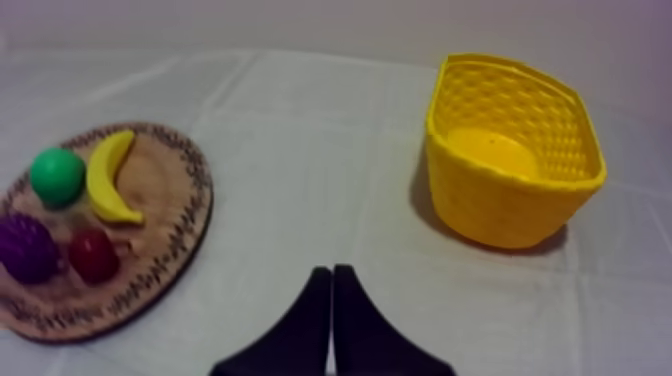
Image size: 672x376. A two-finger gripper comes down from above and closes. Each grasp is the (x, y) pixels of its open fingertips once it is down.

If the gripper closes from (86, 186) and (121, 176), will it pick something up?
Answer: Yes

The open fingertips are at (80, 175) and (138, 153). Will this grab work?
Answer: No

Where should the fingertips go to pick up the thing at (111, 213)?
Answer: [[85, 188], [123, 175]]

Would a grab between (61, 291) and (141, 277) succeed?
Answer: No

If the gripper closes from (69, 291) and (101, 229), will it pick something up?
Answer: Yes

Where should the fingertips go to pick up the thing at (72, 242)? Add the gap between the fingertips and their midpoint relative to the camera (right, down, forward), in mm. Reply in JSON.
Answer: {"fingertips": [[62, 263], [131, 260]], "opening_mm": 79, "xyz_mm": [-230, 67, 297]}

